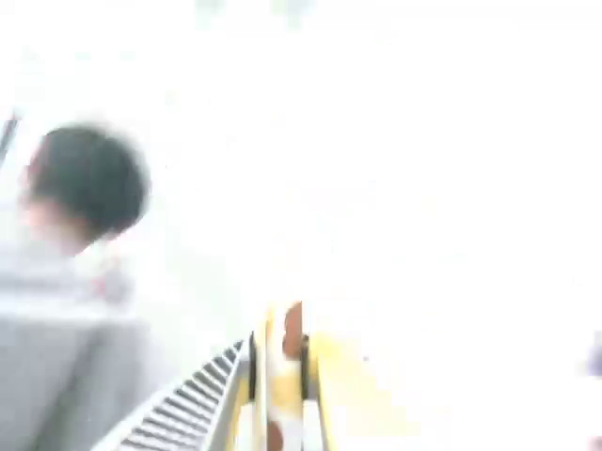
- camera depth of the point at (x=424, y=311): 90.3 cm
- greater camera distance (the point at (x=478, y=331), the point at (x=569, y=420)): the point at (x=478, y=331)
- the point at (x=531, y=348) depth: 70.1 cm
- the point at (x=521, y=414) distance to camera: 68.3 cm
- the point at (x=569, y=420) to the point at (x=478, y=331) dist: 19.6 cm
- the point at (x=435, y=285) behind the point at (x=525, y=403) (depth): 21.6 cm
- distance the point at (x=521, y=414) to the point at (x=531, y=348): 10.6 cm
